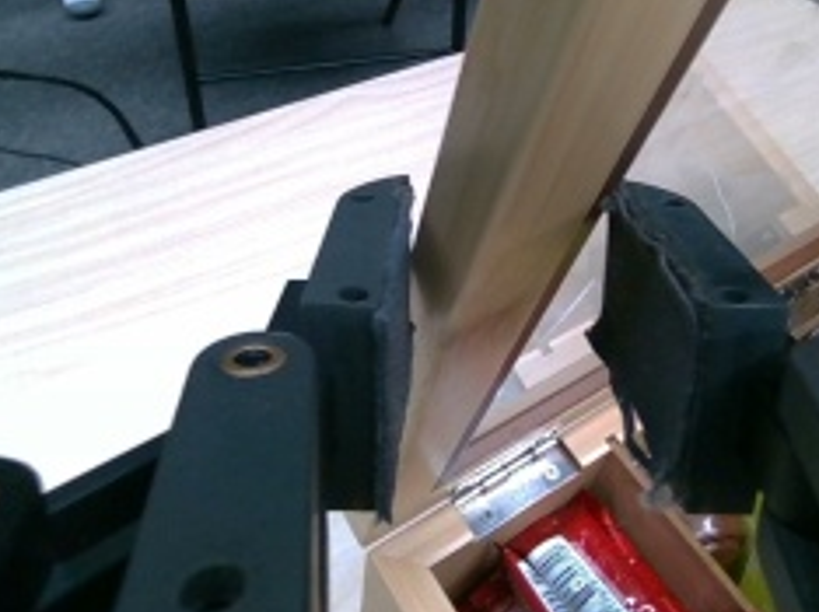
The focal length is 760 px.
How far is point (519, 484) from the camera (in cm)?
21.8
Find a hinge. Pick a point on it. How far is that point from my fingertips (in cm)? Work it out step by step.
Where the fingertips would meet: pixel (512, 256), depth ≈ 11.4 cm
Hinge: pixel (537, 466), depth ≈ 22.2 cm
Forward = object depth - fingertip depth = 22.2 - 11.4 = 10.8 cm
Right of the fingertips ≈ 1.7 cm
Down from the fingertips ≈ 6.9 cm
Straight-line distance = √(forward² + right² + down²) = √(10.8² + 1.7² + 6.9²) = 12.9 cm
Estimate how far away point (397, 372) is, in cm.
8.5
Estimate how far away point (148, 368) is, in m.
0.31
